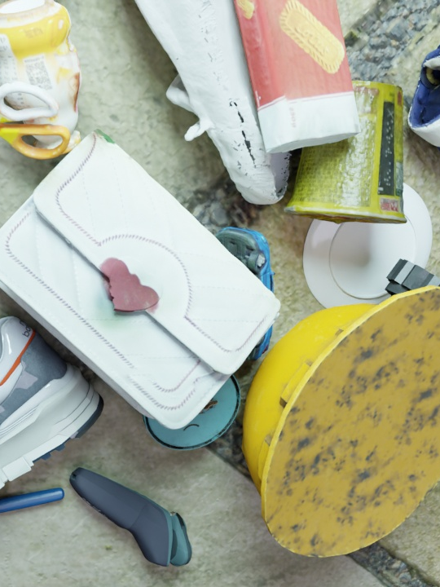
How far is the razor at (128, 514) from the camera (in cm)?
69.7
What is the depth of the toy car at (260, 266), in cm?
65.0
